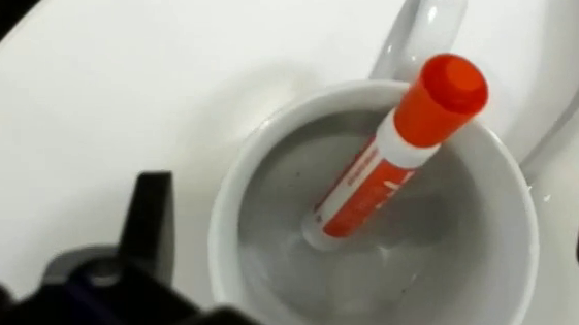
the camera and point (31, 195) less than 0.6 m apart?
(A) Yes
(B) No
(A)

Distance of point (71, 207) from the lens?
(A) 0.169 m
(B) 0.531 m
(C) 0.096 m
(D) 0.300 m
(D)

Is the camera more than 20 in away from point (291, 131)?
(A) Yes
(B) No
(B)

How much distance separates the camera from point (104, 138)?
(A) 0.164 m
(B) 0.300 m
(B)

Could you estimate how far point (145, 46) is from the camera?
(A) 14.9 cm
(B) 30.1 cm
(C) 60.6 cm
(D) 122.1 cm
(B)

